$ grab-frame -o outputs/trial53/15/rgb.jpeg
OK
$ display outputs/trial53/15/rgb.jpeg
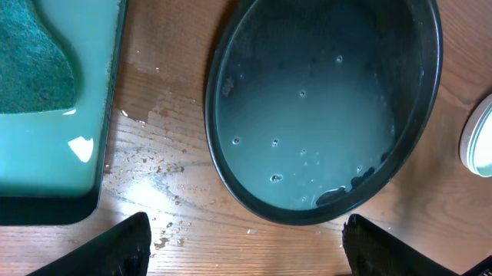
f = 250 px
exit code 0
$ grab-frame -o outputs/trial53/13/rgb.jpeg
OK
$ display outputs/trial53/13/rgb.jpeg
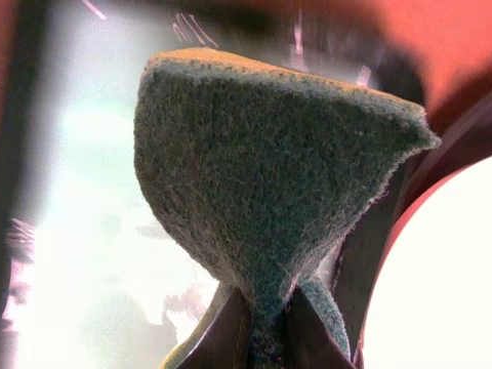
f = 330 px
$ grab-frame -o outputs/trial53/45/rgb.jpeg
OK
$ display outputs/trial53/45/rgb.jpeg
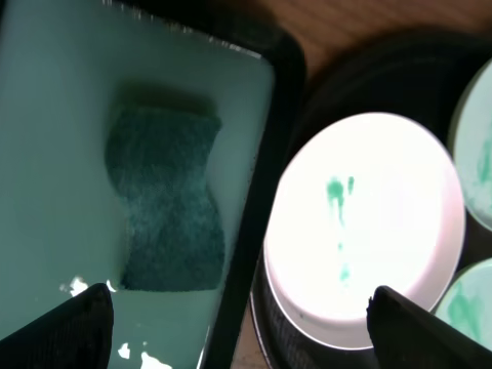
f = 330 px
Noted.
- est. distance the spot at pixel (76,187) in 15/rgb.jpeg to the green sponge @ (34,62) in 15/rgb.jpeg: 120 mm
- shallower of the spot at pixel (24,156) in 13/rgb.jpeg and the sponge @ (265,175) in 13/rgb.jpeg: the sponge @ (265,175) in 13/rgb.jpeg
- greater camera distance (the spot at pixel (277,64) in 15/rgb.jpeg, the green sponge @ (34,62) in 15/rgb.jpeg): the spot at pixel (277,64) in 15/rgb.jpeg
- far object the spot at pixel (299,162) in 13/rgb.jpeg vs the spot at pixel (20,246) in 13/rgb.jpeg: the spot at pixel (20,246) in 13/rgb.jpeg
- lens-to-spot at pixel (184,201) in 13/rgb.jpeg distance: 85 mm
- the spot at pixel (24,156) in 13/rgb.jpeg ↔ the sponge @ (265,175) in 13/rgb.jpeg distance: 138 mm
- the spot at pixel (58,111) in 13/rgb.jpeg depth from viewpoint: 158 mm
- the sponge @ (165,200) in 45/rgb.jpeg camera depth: 205 mm
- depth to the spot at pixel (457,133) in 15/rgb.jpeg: 483 mm
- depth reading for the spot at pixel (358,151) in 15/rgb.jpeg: 378 mm
